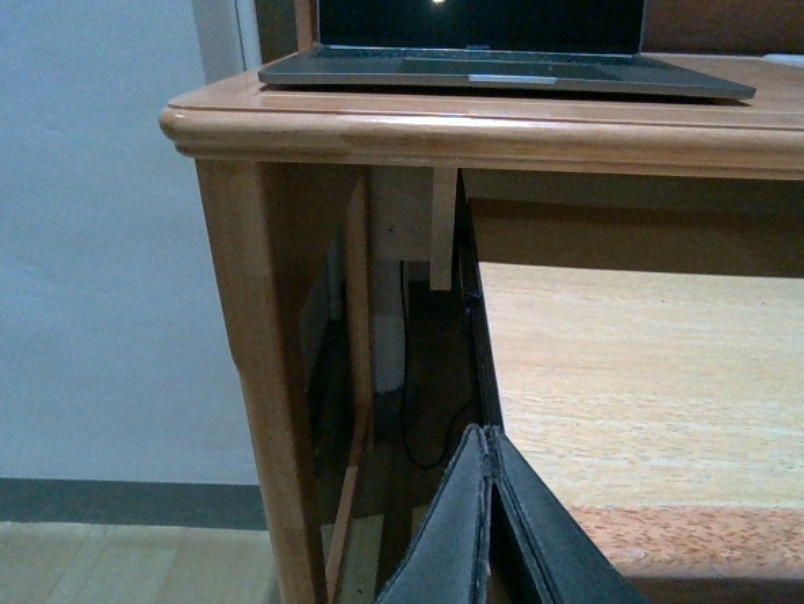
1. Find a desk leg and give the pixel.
259,381
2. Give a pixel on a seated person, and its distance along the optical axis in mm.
Not in this picture.
